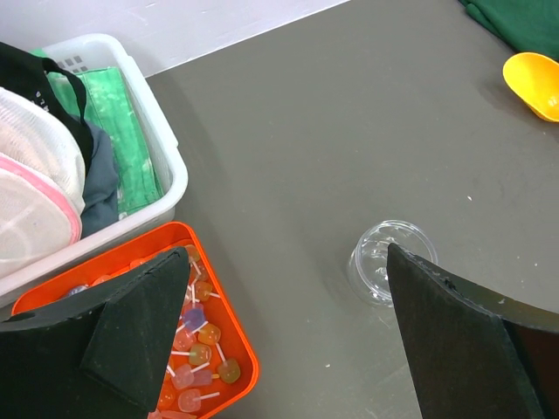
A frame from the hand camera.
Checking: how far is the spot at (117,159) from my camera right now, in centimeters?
39.0cm
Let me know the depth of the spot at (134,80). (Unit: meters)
0.377m
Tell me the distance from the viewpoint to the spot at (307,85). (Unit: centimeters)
51.4cm
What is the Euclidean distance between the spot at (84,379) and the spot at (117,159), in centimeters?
36.1cm
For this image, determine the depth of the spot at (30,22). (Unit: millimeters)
385mm
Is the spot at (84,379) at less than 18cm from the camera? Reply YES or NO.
YES
